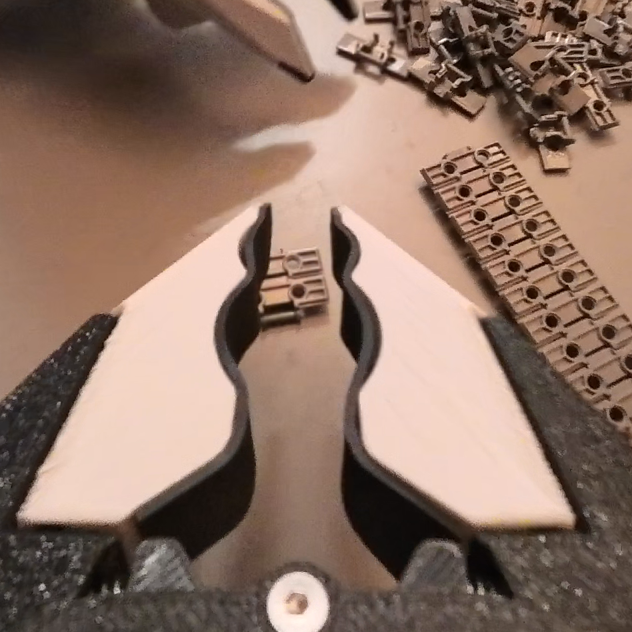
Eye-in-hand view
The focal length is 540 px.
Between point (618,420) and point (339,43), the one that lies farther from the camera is point (339,43).
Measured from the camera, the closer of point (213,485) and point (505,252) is point (213,485).
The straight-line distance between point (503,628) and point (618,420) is 0.160m.
